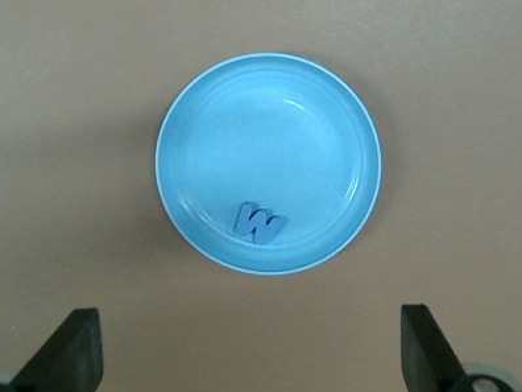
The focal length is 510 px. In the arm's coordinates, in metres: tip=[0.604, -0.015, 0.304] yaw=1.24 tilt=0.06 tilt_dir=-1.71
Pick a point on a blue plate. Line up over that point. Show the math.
Blue plate: pixel (266, 157)
Going straight down, the gripper lands at: (289, 151)
Gap right in the image ≈ -0.020 m
Gap up in the image ≈ -0.006 m
Image right, in the arm's axes = (cos(yaw), sin(yaw)) = (cos(1.24), sin(1.24)) = (0.325, 0.946)
Image up, in the arm's axes = (-sin(yaw), cos(yaw)) = (-0.946, 0.325)
Move = gap right × image right + gap up × image up = -0.020 × (0.325, 0.946) + (-0.006) × (-0.946, 0.325) = (-0.001, -0.021) m
Target = tip + move = (0.604, -0.015) + (-0.001, -0.021) = (0.603, -0.036) m
Distance to move = √((-0.001)² + (-0.021)²) = 0.021 m
Already lined up (within 0.02 m)? 0.021 ≥ 0.02, so no
